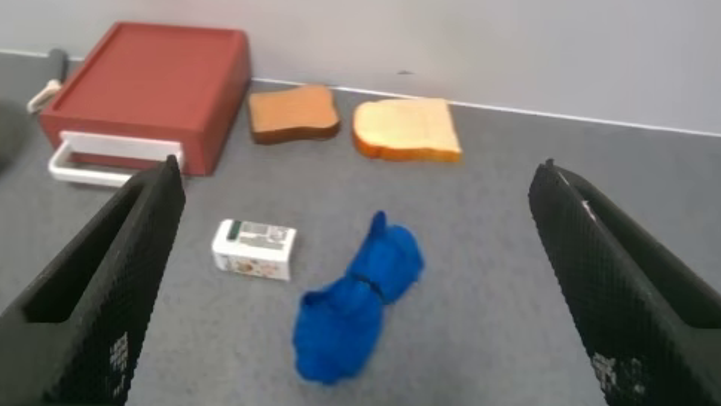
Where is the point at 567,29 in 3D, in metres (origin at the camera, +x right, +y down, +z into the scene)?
(0.250, -0.212, 0.606)

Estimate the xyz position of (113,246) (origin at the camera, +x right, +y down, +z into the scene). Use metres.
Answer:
(-0.046, 0.008, 0.085)

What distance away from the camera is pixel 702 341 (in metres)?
0.075

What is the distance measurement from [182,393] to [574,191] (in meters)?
0.407

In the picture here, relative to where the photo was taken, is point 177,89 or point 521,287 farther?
point 177,89

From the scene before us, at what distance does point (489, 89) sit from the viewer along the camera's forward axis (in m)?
0.680

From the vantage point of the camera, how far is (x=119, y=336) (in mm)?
82

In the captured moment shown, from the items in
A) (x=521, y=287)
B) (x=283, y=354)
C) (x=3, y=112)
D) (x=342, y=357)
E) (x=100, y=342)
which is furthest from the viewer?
(x=3, y=112)

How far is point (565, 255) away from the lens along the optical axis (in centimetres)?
10.9

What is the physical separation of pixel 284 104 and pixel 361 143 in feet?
0.389

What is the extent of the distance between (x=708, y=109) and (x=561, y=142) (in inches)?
7.58

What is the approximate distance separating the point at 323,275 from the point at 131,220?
1.368 ft

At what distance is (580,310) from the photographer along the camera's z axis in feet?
0.338

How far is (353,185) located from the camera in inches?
23.13

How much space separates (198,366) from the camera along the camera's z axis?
43.0cm

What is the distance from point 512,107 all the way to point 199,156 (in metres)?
0.433

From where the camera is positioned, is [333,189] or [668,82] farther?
[668,82]

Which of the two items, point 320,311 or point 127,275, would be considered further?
point 320,311

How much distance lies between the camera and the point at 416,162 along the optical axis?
0.617 meters

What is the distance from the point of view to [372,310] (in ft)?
1.409

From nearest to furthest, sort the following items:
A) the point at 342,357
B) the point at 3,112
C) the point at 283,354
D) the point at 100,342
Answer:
the point at 100,342 → the point at 342,357 → the point at 283,354 → the point at 3,112

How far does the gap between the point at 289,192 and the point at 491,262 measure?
0.240 m

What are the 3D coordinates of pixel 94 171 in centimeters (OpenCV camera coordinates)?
(-29.8, -3.5, 51.5)
